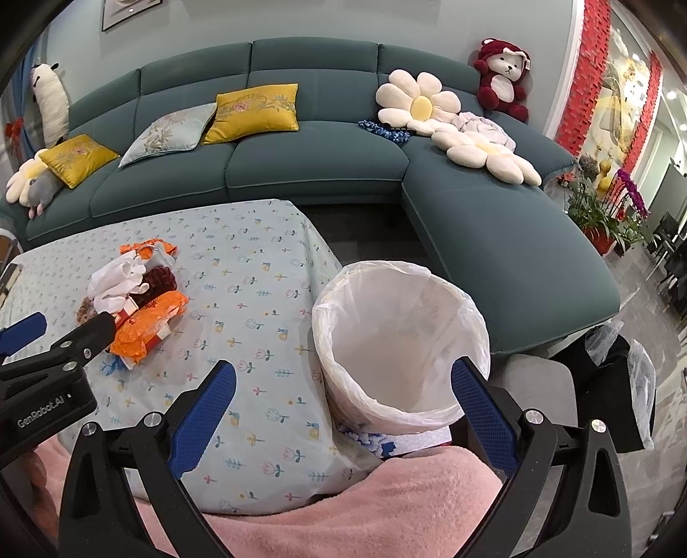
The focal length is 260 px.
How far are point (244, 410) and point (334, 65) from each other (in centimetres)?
158.1

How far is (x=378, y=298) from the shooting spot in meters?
0.462

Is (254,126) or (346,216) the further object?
(346,216)

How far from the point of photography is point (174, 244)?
457 millimetres

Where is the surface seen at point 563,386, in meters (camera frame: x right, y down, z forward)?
(0.576, 0.257, 0.489)

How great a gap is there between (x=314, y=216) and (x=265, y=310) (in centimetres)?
94.3

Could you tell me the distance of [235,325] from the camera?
35.7cm

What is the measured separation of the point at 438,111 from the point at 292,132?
2.759ft

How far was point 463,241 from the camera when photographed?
64.0cm

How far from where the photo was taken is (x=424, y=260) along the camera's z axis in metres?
1.128

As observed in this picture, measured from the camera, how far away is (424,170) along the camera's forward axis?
0.871m

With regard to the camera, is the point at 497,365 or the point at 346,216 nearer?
the point at 497,365

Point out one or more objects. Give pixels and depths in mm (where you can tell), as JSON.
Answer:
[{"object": "pink blanket", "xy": [344, 507]}, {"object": "white bag", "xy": [399, 339], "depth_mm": 515}]

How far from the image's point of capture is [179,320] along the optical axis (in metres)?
0.350

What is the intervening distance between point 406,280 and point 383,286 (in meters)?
0.041

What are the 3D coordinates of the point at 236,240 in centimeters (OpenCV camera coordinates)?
(-20.7, -9.2, 47.3)

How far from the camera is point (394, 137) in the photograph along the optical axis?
1.019 meters

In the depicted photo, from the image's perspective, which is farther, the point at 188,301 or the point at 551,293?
the point at 551,293
